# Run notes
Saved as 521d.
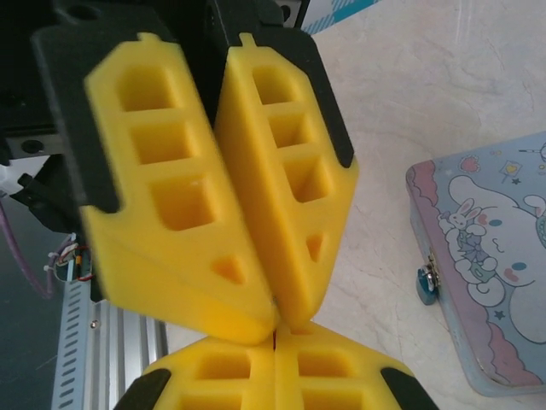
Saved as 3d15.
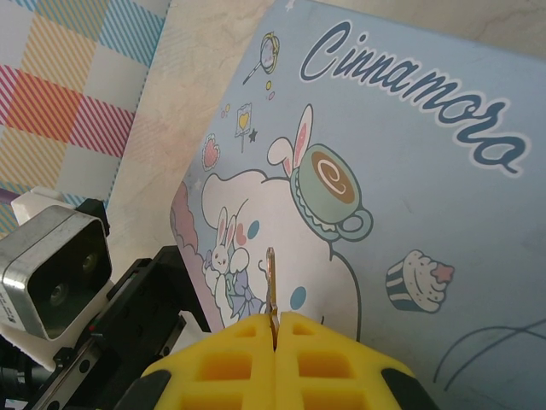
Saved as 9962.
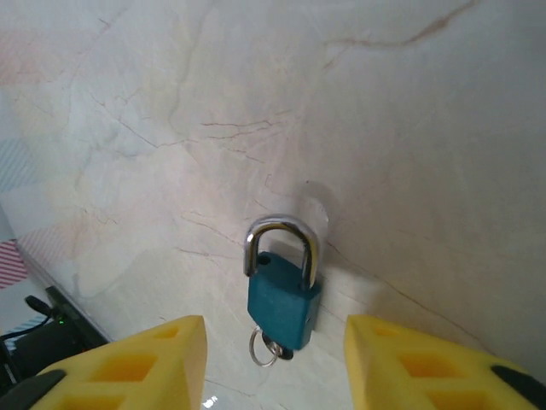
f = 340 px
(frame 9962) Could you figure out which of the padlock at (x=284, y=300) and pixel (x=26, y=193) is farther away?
pixel (x=26, y=193)
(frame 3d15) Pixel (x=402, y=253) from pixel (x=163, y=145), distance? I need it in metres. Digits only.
0.396
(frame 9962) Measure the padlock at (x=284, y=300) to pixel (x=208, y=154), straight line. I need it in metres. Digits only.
0.056
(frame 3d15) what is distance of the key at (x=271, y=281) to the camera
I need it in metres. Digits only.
0.110
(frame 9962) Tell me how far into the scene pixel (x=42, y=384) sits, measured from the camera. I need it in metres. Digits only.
0.061
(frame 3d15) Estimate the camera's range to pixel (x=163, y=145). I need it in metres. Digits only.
0.429
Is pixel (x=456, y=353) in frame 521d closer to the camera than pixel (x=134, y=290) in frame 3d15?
No.
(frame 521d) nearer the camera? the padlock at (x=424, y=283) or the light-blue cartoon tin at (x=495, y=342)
light-blue cartoon tin
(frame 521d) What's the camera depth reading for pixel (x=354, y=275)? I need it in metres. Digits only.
0.331
